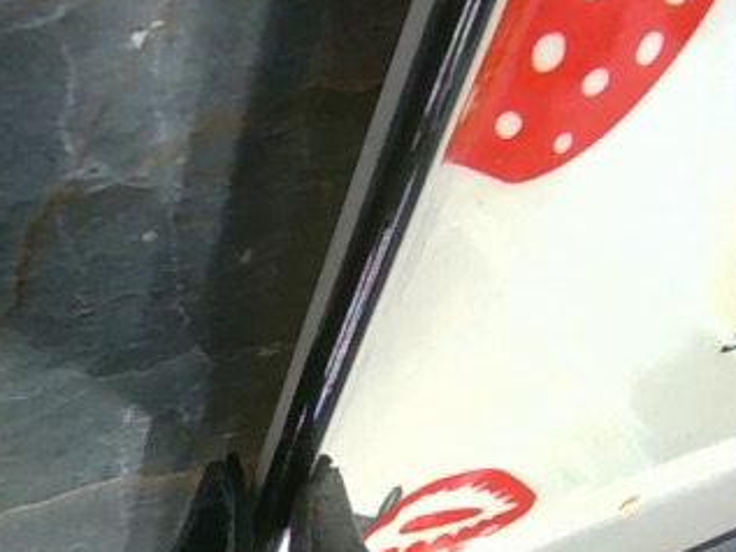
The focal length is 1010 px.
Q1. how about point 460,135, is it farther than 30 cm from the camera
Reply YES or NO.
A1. NO

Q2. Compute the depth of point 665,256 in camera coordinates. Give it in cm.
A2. Estimated at 17.5 cm.

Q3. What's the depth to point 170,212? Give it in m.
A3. Approximately 0.109 m.

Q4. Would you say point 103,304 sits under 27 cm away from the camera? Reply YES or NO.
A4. YES

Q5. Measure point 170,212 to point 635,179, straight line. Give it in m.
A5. Best guess: 0.073 m.

